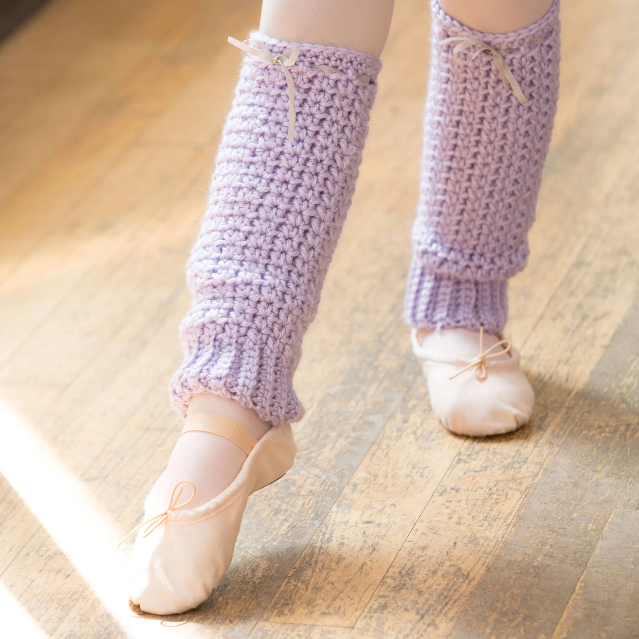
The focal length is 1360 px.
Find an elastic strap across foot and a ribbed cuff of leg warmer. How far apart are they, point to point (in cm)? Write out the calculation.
Elastic strap across foot: at (220, 429), depth ≈ 101.8 cm
Ribbed cuff of leg warmer: at (238, 368), depth ≈ 101.5 cm
Difference across the image ≈ 4.8 cm
Depth difference = 101.8 - 101.5 = 0.3 cm
Straight-line distance = sqrt(difference across the image^2 + depth difference^2) = sqrt(4.8^2 + 0.3^2) = 4.8 cm
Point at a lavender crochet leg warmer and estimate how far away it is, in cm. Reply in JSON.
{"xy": [273, 225], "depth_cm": 102.4}
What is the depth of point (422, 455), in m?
1.160
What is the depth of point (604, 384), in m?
1.216
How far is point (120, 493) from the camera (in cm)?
115.3
